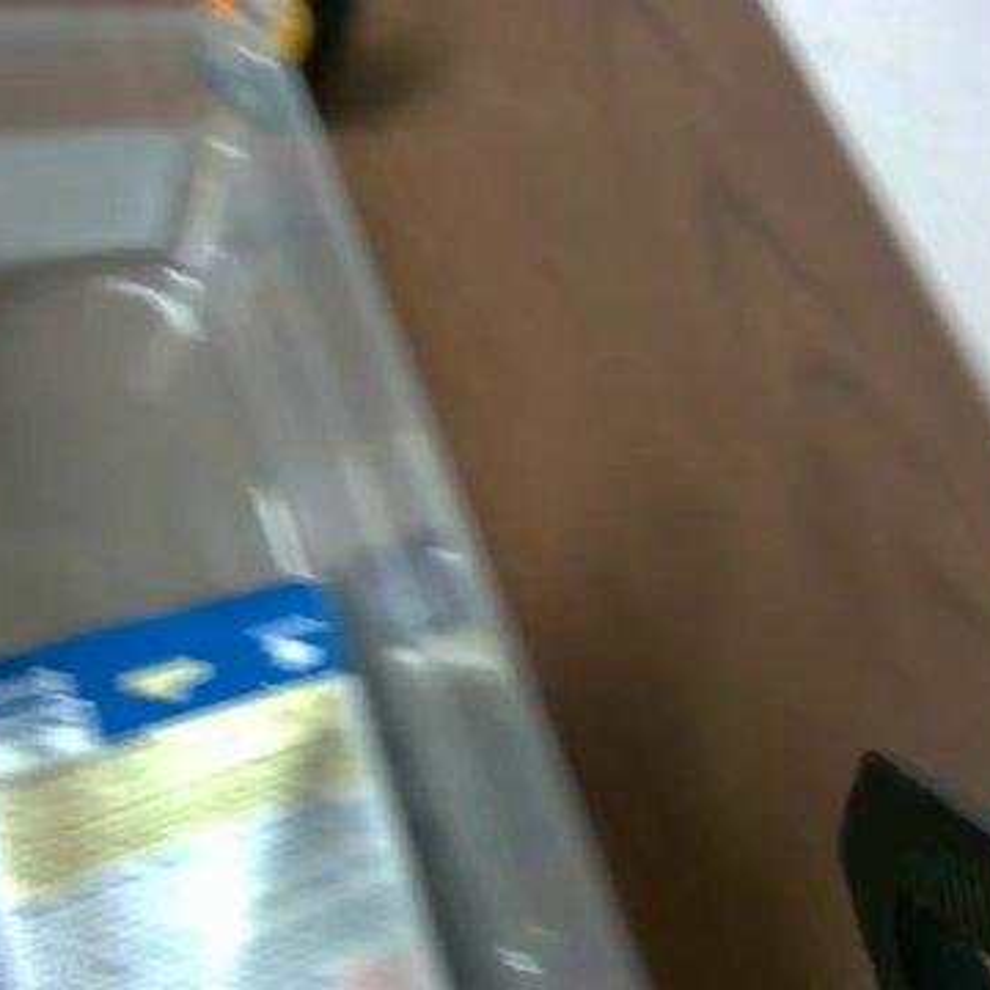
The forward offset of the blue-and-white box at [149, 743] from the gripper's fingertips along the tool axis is ten centimetres.
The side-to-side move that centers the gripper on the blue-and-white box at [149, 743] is six centimetres to the left.
